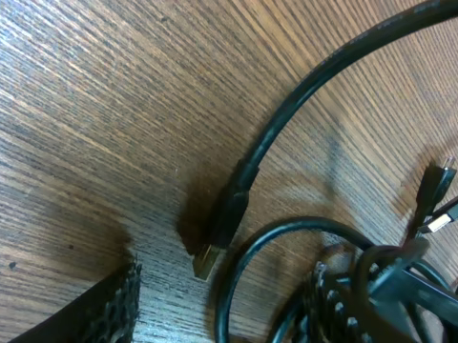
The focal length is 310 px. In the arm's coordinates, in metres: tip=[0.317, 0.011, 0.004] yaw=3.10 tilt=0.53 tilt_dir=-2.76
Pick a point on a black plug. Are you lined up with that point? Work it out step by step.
Black plug: pixel (229, 208)
Where the gripper would land: (203, 257)
Offset right in the image ≈ 0.009 m
Offset up in the image ≈ 0.018 m
Image right, in the arm's axes = (cos(yaw), sin(yaw)) = (cos(3.10), sin(3.10)) = (-0.999, 0.042)
Image up, in the arm's axes = (-sin(yaw), cos(yaw)) = (-0.042, -0.999)
Move = offset right · image right + offset up · image up = 0.009 · (-0.999, 0.042) + 0.018 · (-0.042, -0.999) = (-0.010, -0.018) m
New position = tip + move = (0.317, 0.011) + (-0.010, -0.018) = (0.307, -0.007) m
Distance to move = √((-0.010)² + (-0.018)²) = 0.021 m
Lined up (within 0.02 m)? 0.021 ≥ 0.02, so no
